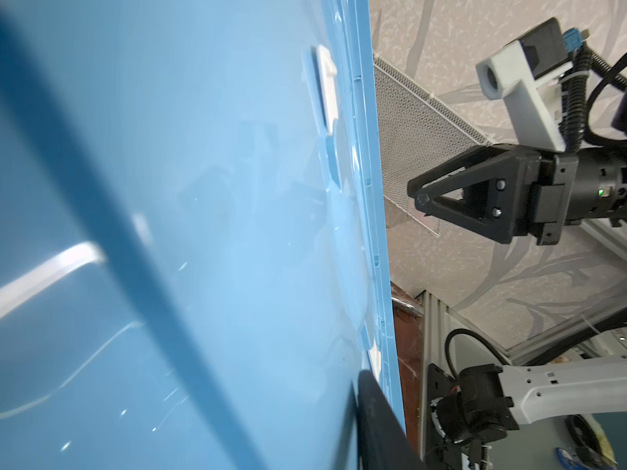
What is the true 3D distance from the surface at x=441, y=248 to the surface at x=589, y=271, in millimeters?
304mm or so.
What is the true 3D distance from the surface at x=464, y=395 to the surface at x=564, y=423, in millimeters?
489mm or so.
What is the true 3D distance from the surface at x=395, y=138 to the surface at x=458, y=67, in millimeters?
156mm or so.
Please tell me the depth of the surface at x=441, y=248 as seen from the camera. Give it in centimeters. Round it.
The surface at x=441, y=248 sits about 66cm away.
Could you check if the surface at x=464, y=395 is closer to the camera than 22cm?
no
